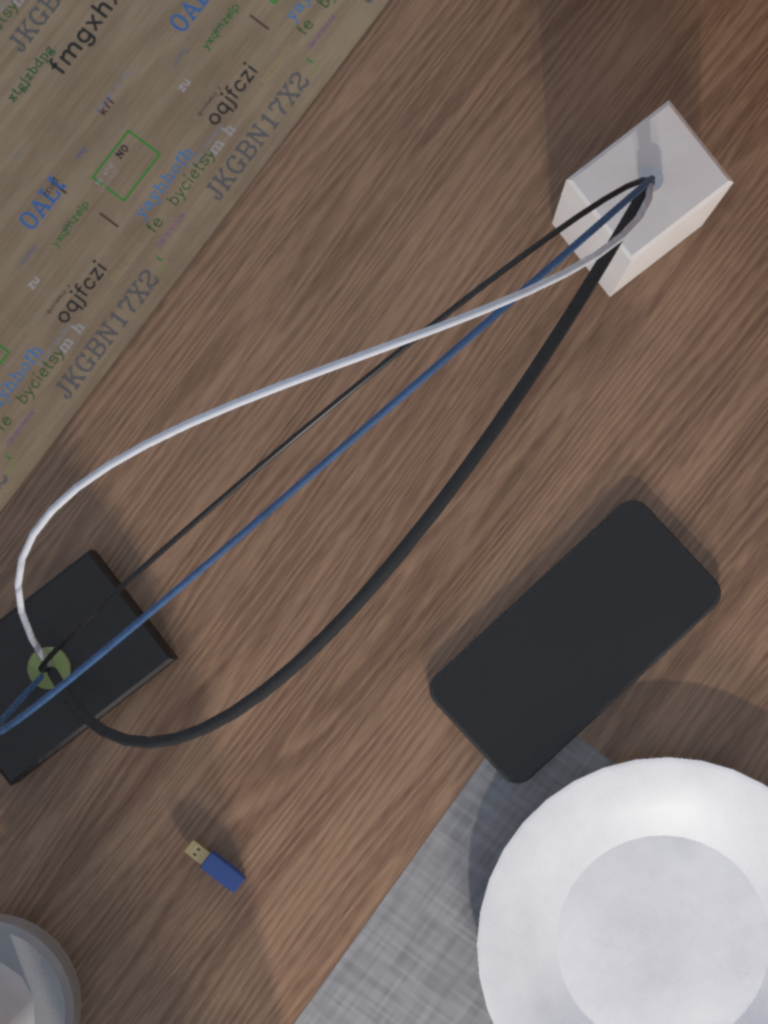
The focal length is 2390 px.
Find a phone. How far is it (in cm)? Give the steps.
Position in the image: (575, 641)
Edge pixels: (469, 739), (680, 543)
Size in pixels = √((680 − 469)² + (739 − 543)²) = 288 px
Actual size ≈ 15.8 cm
Depth = focal length × actual size / size in pixels = 2390 × 15.8 / 288 = 131.1 cm
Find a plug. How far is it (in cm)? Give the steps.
Position in the image: (216, 866)
Edge pixels: (189, 844), (240, 884)
Size in pixels = √((240 − 189)² + (884 − 844)²) = 65 px
Actual size ≈ 3.6 cm
Depth = focal length × actual size / size in pixels = 2390 × 3.6 / 65 = 132.4 cm
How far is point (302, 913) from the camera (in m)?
1.313
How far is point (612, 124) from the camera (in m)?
1.325
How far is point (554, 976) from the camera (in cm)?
130.3
